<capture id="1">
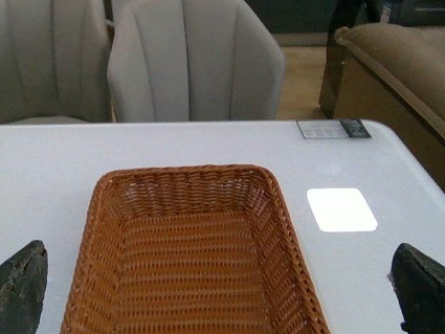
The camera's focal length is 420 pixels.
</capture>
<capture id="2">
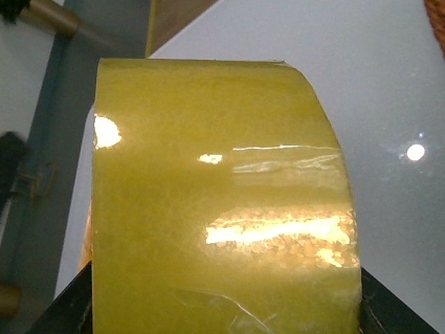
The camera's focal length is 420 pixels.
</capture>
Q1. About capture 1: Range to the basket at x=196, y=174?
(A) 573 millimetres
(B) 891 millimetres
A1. A

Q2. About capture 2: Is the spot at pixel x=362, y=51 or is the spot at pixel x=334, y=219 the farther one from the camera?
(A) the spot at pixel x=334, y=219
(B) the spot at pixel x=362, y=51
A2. B

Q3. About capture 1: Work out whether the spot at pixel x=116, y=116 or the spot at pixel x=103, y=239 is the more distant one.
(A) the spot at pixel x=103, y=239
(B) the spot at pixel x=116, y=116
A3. B

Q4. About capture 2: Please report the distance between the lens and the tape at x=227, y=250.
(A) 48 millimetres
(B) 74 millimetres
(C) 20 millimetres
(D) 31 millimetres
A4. B

